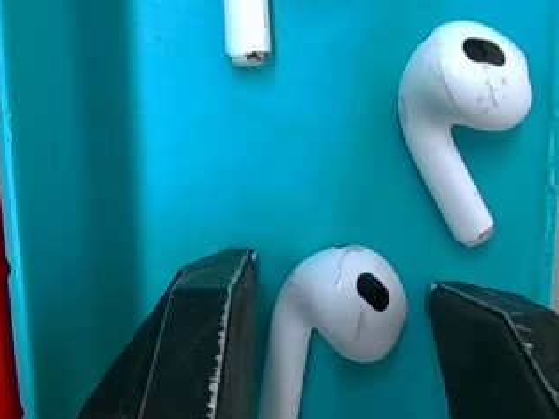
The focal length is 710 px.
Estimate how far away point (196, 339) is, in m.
0.074
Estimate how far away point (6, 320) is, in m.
0.088
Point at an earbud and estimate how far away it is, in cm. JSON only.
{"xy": [329, 311], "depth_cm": 9.3}
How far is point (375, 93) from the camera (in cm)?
10.2
